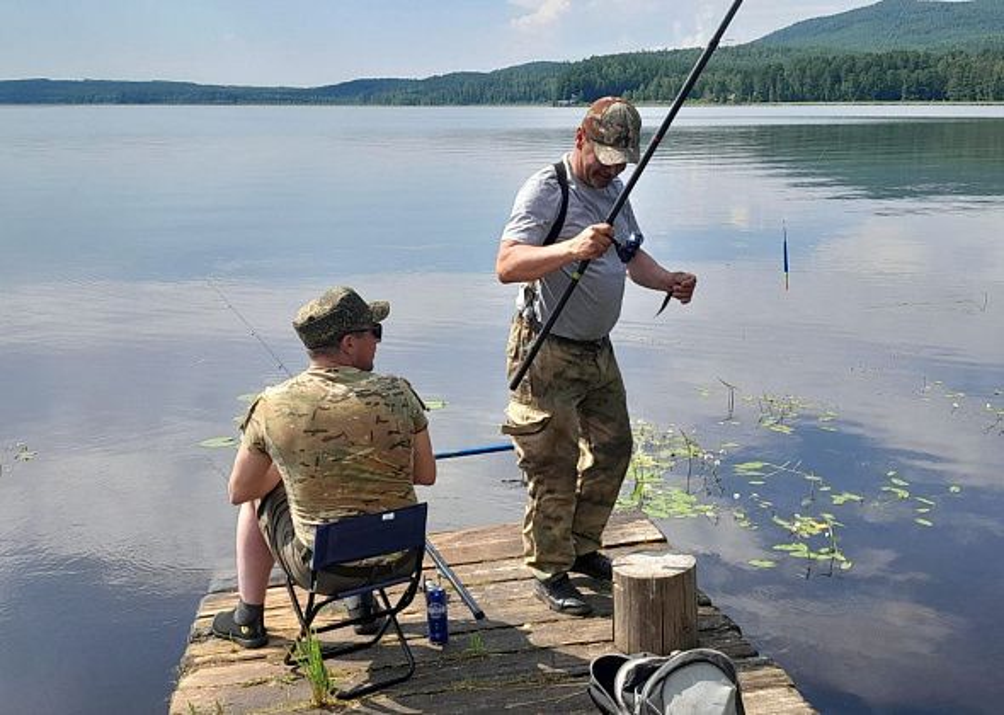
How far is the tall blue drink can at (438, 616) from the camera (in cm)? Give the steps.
Edge pixels: (435, 581), (439, 645)
Real span ≈ 26.7 cm
Span in pixels = √((439 − 435)² + (645 − 581)²) = 64 px
Focal length ≈ 1130 px
Depth = focal length × real span / span in pixels = 1130 × 26.7 / 64 = 471.4 cm
